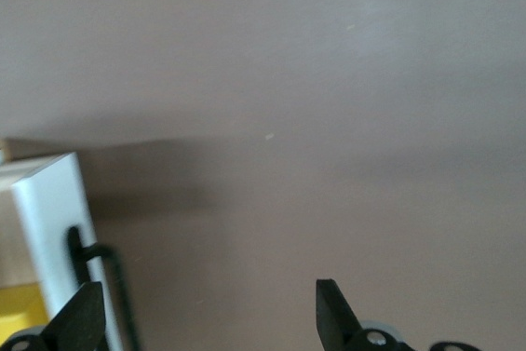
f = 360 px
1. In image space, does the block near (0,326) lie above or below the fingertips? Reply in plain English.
The block near (0,326) appears below the fingertips in the shot.
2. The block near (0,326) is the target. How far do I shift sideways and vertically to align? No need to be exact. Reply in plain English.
The sideways and vertical offset from the gripper's axis to the block near (0,326) is 17 cm left and 9 cm down.
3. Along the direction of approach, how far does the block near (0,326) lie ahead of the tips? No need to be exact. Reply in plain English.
Projected onto the approach axis, the distance from the fingertips to the block near (0,326) comes to 11 cm.
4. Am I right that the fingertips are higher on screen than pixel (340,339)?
Yes.
